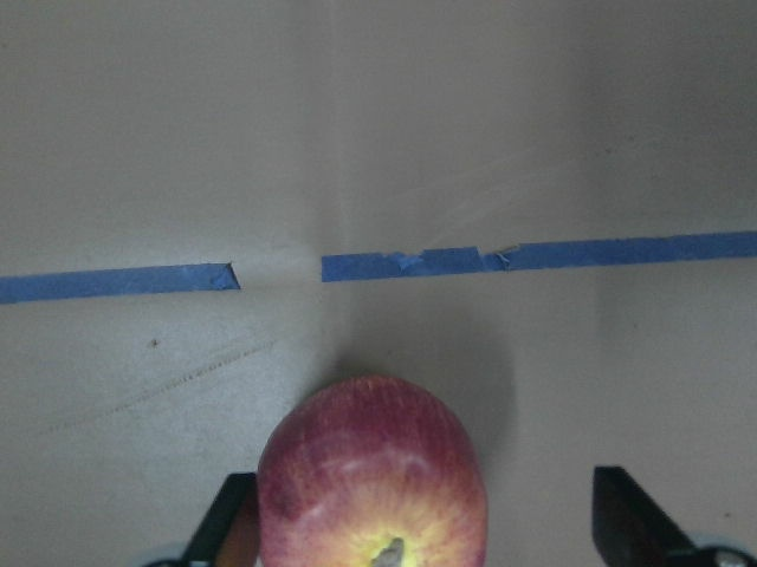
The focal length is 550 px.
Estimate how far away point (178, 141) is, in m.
0.202
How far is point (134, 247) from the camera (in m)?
0.206
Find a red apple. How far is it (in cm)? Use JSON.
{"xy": [369, 477], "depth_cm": 15.0}
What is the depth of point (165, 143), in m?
0.202
